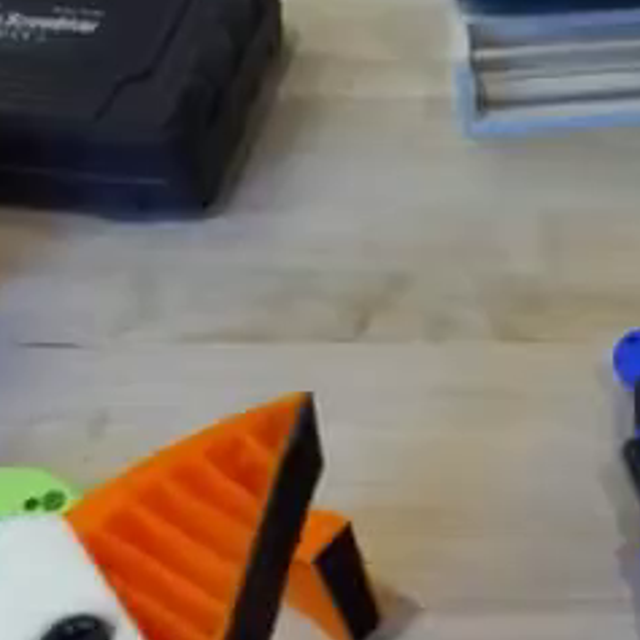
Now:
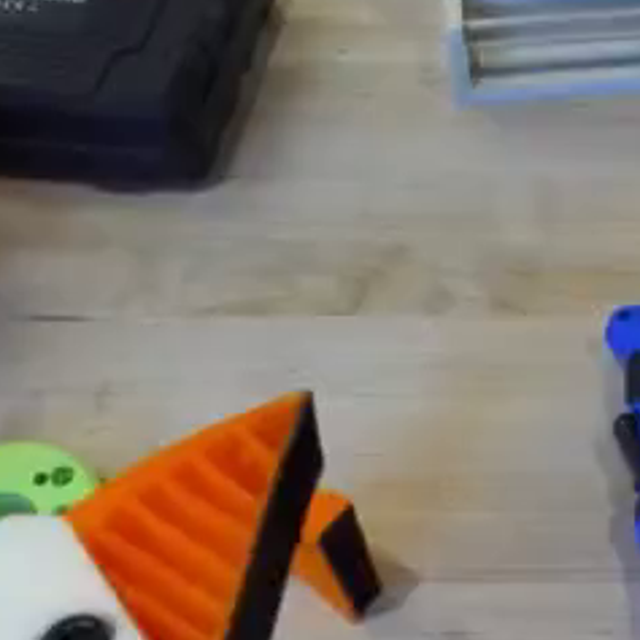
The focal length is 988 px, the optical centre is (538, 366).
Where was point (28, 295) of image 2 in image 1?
[24, 322]
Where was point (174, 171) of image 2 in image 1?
[176, 199]
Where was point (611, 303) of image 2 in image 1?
[619, 329]
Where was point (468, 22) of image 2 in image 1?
[475, 53]
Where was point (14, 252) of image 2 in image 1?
[12, 280]
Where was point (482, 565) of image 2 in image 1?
[484, 596]
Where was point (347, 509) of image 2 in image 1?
[345, 530]
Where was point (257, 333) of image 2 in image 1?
[257, 359]
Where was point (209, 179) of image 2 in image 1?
[212, 209]
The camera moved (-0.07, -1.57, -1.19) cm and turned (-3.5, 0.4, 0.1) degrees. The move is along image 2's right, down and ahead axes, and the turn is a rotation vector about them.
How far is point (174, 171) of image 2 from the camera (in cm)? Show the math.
Match in image 1: (176, 199)
Lens distortion: small
Corrected for the turn = (176, 199) rotated by (3.5, -0.4, -0.1) degrees = (163, 136)
Disparity in y = 136 - 171 = -35 px
Pixels from centre = 136 - 366 = -230 px
Depth = (focal length · move down - pixels from centre · move ahead) / disparity = (988 · (-1.57) - (-230) · (-1.19)) / (-35) = (-1551.16 - 273.7) / (-35) = -1824.86 / (-35) = 52.1 cm
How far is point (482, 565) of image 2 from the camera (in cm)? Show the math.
Match in image 1: (484, 596)
Lens distortion: small
Corrected for the turn = (484, 596) rotated by (3.5, -0.4, -0.1) degrees = (478, 533)
Disparity in y = 533 - 565 = -32 px
Pixels from centre = 533 - 366 = 167 px
Depth = (focal length · move down - pixels from centre · move ahead) / disparity = (988 · (-1.57) - 167 · (-1.19)) / (-32) = (-1551.16 - (-198.73)) / (-32) = -1352.43 / (-32) = 42.3 cm
